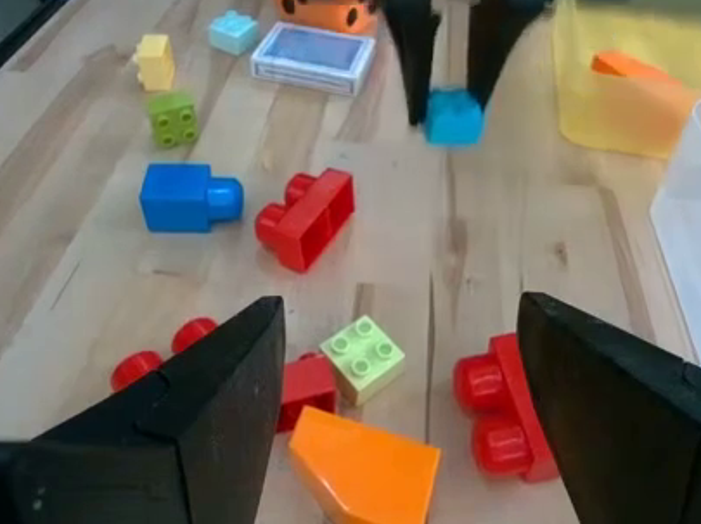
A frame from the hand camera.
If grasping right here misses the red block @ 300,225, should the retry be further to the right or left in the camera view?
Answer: left
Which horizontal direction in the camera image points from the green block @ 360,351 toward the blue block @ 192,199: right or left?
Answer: left
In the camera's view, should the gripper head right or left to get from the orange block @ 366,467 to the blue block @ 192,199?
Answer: left
